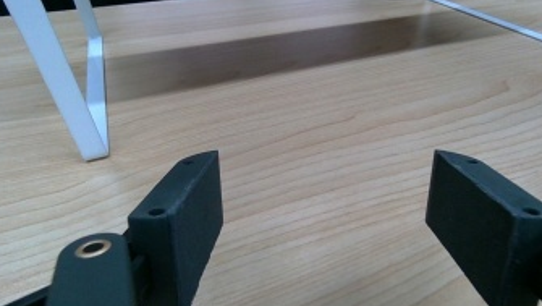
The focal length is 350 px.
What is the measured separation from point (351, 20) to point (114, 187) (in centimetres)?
36.7

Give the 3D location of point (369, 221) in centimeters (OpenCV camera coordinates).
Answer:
(5.4, 3.7, 19.0)

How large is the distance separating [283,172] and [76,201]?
12.2 centimetres

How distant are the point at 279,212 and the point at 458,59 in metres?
0.279

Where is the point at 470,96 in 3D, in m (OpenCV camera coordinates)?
(0.172, -0.049, 0.293)

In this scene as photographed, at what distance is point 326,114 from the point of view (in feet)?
0.904

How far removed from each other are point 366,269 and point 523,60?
0.321 metres

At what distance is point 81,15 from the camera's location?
376 mm

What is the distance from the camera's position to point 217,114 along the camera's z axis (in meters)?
0.279

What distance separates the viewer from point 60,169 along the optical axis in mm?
232

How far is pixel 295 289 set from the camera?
16.0cm

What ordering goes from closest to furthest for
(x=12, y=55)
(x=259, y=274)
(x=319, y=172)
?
(x=259, y=274)
(x=319, y=172)
(x=12, y=55)

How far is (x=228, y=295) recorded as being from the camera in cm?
15.9

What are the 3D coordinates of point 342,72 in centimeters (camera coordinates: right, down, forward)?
(6.9, -7.8, 33.5)

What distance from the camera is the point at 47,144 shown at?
0.830ft

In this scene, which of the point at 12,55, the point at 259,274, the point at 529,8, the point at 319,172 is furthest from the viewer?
the point at 529,8

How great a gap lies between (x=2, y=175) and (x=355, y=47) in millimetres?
328

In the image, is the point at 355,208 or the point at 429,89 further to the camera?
the point at 429,89

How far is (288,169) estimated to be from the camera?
226 mm

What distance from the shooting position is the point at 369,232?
18.3 cm

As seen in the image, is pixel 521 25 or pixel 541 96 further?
pixel 521 25

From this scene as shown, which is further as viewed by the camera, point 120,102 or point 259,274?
point 120,102

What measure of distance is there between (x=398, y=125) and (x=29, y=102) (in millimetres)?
299
